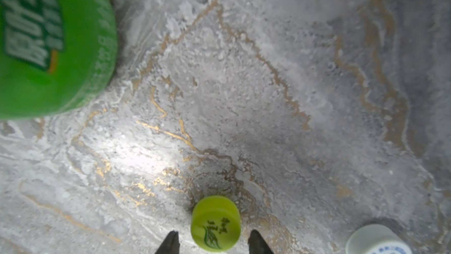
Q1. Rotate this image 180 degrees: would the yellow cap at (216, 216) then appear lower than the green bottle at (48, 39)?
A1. no

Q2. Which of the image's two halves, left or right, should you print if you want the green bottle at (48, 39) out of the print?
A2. right

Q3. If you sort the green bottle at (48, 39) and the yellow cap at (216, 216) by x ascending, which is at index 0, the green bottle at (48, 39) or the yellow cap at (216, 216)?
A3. the green bottle

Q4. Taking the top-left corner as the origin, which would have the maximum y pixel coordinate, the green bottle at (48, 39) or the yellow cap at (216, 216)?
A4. the yellow cap

